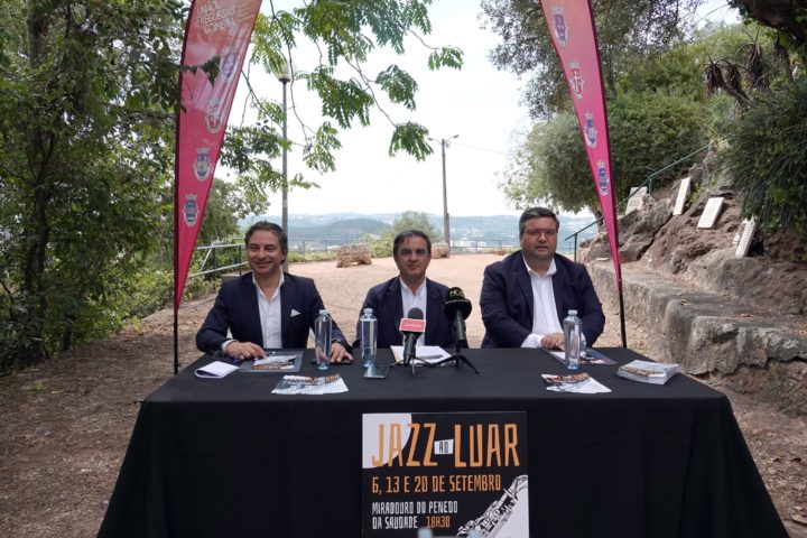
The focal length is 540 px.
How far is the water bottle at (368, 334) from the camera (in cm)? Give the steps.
Edge pixels: (367, 308), (367, 369)
True size ≈ 23.3 cm
Size in pixels = 369 - 308 = 61 px
Depth = focal length * true size / size in pixels = 540 * 23.3 / 61 = 206.3 cm
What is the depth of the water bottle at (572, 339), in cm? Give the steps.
Edge pixels: (571, 309), (574, 370)
True size ≈ 22.8 cm
Size in pixels = sqrt((574 - 571)^2 + (370 - 309)^2) = 61 px
Depth = focal length * true size / size in pixels = 540 * 22.8 / 61 = 201.8 cm
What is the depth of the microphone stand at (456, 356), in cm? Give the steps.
Edge pixels: (428, 366), (479, 373)
True size ≈ 19.4 cm
Size in pixels = sqrt((479 - 428)^2 + (373 - 366)^2) = 51 px
Depth = focal length * true size / size in pixels = 540 * 19.4 / 51 = 205.4 cm
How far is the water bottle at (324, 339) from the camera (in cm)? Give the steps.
Edge pixels: (323, 309), (321, 370)
True size ≈ 22.8 cm
Size in pixels = sqrt((323 - 321)^2 + (370 - 309)^2) = 61 px
Depth = focal length * true size / size in pixels = 540 * 22.8 / 61 = 201.8 cm
